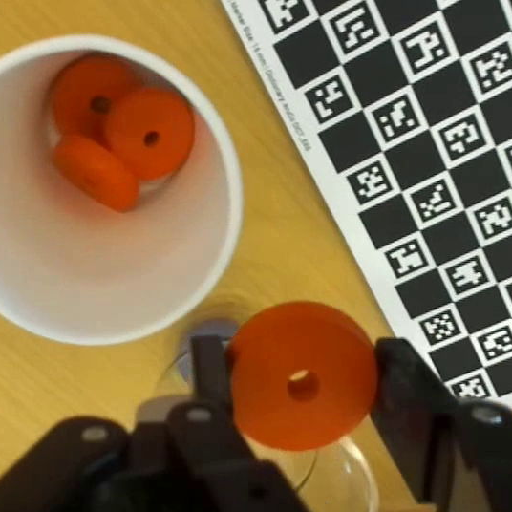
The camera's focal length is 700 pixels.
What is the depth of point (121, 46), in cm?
18.3
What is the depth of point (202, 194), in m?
0.241
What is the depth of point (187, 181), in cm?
27.2
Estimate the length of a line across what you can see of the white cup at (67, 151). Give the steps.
Real size: about 8.8 cm
Edge pixels: (16, 49), (157, 330)
Size in pixels = sqrt((157 - 16)^2 + (330 - 49)^2) = 314 px
